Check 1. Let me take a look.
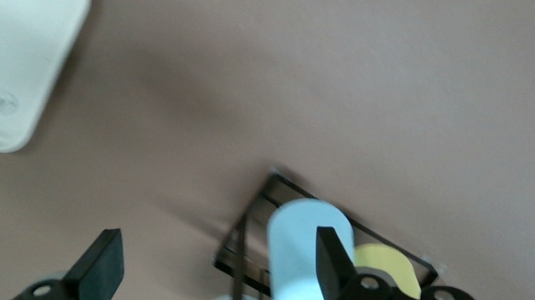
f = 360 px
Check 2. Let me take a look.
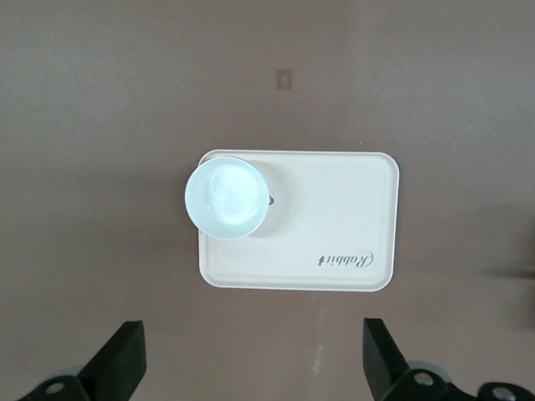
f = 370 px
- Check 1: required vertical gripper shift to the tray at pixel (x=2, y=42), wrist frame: up by 0.107 m
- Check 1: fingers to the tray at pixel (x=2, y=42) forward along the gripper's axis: 0.218 m
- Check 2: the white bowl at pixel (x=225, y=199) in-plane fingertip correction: left by 0.072 m, then up by 0.009 m
